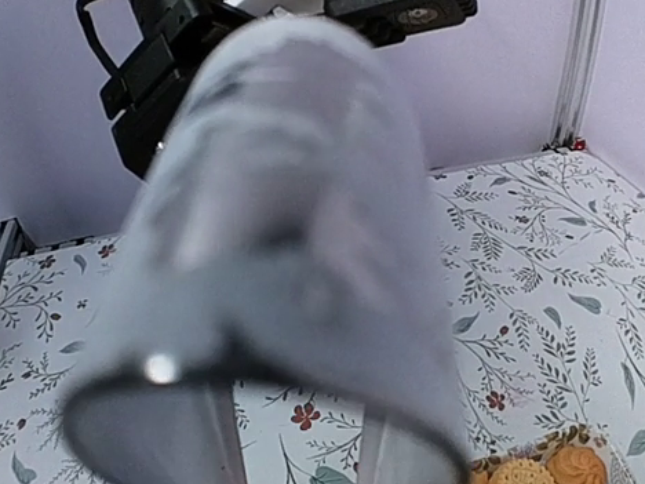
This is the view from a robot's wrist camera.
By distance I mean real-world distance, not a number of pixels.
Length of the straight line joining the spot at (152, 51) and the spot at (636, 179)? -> My estimate is 22.8 in.
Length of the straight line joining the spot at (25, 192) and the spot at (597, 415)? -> My estimate is 22.4 in.
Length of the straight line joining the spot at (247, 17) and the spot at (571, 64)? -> My estimate is 21.7 in.
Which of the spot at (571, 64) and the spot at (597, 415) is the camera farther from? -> That would be the spot at (571, 64).
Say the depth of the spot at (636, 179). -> 19.9 in from the camera.
